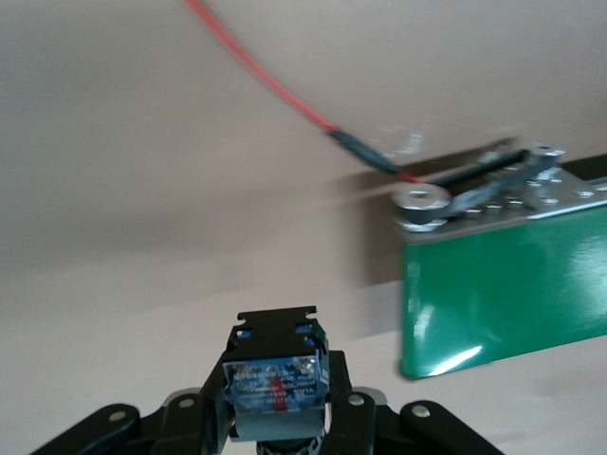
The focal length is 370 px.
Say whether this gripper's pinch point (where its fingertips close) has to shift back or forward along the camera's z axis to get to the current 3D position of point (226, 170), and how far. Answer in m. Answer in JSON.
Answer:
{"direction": "forward", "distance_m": 0.085}

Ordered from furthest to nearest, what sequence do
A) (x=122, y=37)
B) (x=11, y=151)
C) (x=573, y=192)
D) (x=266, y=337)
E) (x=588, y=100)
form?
1. (x=588, y=100)
2. (x=573, y=192)
3. (x=11, y=151)
4. (x=122, y=37)
5. (x=266, y=337)

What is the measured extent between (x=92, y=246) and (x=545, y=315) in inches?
13.71

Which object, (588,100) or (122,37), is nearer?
(122,37)

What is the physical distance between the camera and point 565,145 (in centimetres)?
28.4

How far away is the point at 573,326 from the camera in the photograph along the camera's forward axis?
301 millimetres

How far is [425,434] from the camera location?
3.87 inches

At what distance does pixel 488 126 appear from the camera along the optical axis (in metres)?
0.264

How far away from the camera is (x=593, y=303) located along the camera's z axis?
28.9 cm

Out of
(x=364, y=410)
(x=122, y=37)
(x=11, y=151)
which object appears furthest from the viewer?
(x=11, y=151)

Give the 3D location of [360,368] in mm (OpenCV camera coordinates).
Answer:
(61, 152, 409)

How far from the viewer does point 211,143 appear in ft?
0.778

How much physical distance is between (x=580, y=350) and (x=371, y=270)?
1.178 ft

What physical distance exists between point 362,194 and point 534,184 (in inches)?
4.63

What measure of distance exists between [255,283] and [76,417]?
0.248 m

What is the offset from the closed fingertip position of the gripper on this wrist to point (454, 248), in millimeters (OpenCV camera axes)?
(104, -51, 67)

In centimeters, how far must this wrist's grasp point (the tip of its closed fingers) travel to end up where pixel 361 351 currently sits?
24.5

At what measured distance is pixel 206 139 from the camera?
0.235 metres

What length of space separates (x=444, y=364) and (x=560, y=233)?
13.7 cm

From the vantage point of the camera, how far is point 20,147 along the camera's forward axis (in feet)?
0.717

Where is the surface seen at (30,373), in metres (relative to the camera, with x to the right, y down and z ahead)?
(-0.246, 0.127, 0.326)

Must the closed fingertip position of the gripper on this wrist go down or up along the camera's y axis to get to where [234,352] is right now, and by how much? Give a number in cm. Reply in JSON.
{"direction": "up", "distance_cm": 2.0}

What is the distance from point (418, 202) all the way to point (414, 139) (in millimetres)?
68

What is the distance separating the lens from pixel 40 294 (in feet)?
0.919

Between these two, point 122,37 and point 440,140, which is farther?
point 440,140

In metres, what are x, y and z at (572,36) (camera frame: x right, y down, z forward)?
(0.173, -0.127, 0.238)

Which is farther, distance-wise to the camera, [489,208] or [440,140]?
[440,140]
